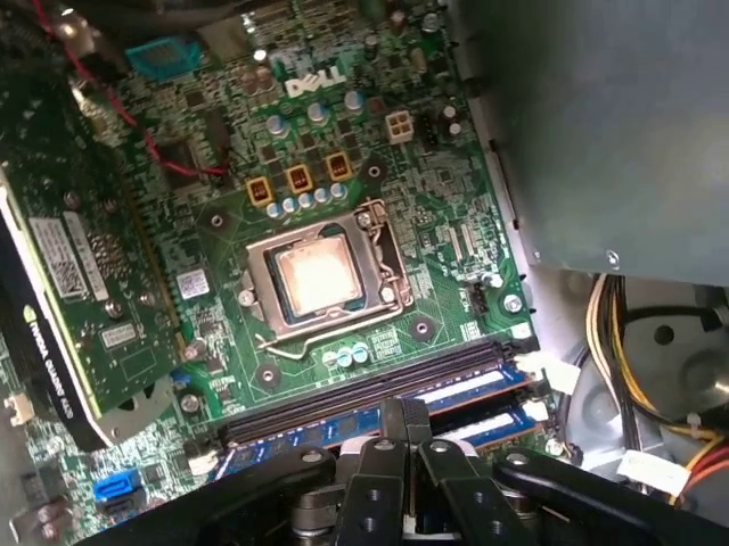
Query: how long is the CPU socket
Give it in mm. Leave out the unit.
Result: 73
Query: How wide is the CPU socket, so I know how far to open the claw in mm? Leave out the unit.
Result: 50
Query: Measure how far the CPU socket at pixel (325,279) and the green motherboard at pixel (327,175) are from each other. Give it in mm. Leave out the unit.
Result: 47
